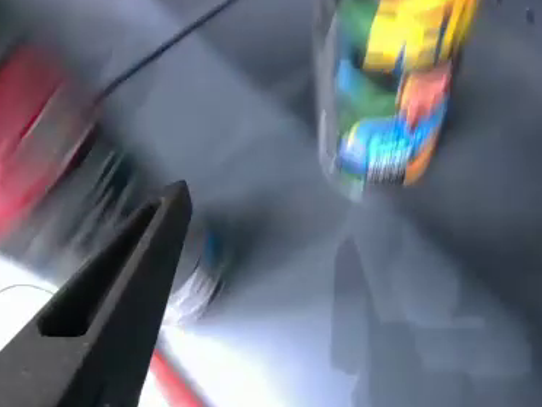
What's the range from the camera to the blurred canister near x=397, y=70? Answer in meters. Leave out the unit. 0.167
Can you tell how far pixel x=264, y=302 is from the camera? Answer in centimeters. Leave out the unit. 25.2
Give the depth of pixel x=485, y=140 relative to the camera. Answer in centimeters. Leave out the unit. 27.0
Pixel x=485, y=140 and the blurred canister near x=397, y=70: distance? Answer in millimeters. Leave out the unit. 132
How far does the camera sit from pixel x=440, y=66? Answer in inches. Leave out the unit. 6.7
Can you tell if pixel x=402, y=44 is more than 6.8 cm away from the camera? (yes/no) yes
